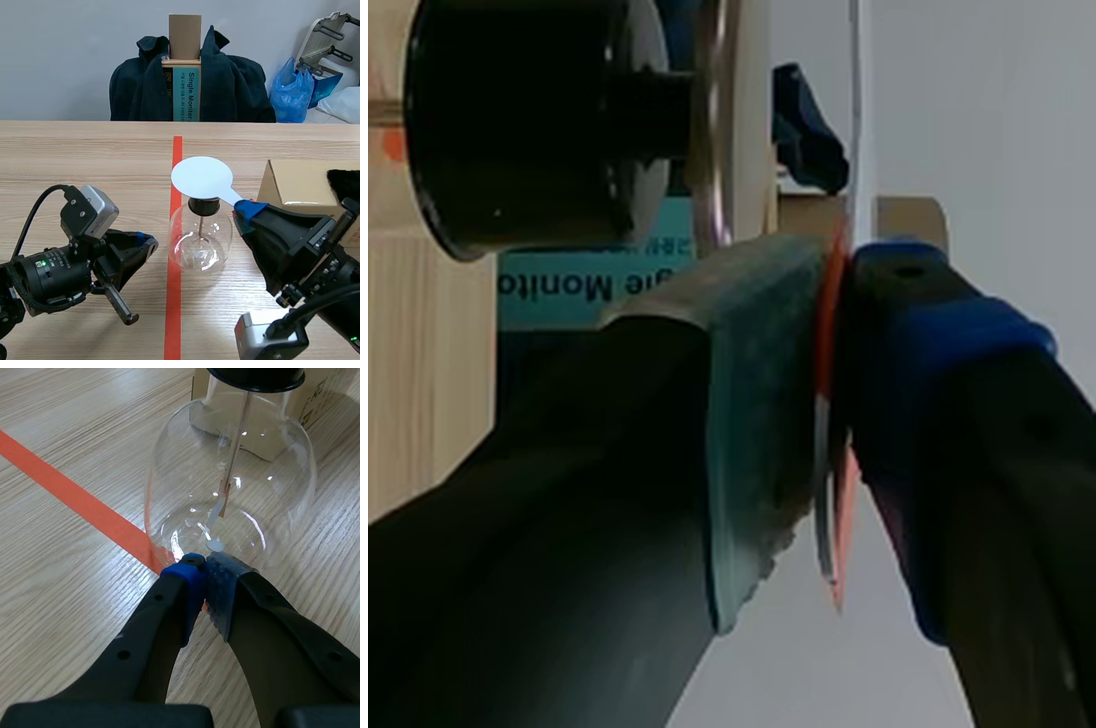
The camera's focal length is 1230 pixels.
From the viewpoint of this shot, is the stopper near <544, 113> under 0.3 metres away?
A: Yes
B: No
A
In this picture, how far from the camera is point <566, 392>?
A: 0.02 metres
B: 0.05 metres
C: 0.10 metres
C
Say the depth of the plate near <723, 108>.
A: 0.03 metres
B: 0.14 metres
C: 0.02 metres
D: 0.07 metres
B
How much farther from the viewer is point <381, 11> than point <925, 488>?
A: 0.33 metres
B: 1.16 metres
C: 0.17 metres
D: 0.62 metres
A
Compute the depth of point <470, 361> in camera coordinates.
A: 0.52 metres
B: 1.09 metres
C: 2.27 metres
A
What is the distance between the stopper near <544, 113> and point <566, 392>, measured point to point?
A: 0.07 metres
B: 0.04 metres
A
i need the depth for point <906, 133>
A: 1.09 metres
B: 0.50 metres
A
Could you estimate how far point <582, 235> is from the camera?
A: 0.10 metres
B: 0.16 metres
B
